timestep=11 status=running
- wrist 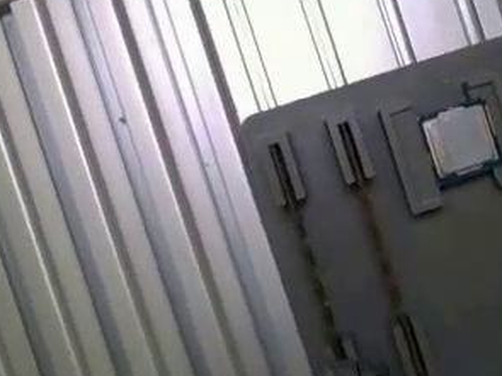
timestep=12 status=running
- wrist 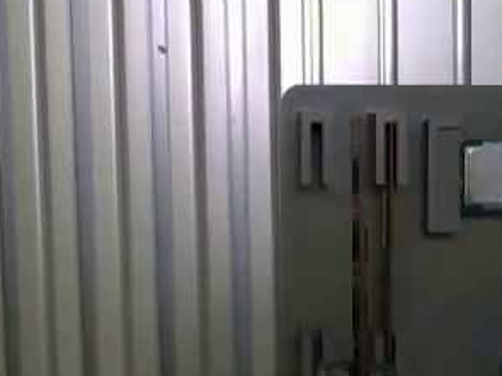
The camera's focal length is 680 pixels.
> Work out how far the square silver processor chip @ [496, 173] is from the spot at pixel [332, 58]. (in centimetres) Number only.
10.0
